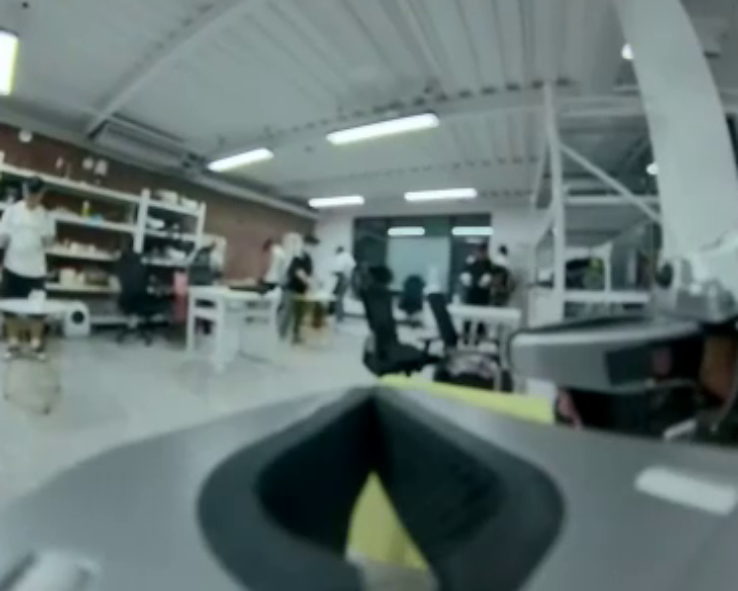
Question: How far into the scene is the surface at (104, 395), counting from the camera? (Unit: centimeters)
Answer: It's roughly 188.9 centimeters from the lens.

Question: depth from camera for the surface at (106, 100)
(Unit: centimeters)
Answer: Looks like 244.2 centimeters.

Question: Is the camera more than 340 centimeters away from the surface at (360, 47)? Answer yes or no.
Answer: no

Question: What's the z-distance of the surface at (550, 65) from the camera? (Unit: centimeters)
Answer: The depth is 191.4 centimeters.

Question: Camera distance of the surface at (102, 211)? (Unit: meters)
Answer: Somewhere near 3.302 meters.

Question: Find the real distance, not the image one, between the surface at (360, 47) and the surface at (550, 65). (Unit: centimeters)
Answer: Close to 167.8 centimeters.

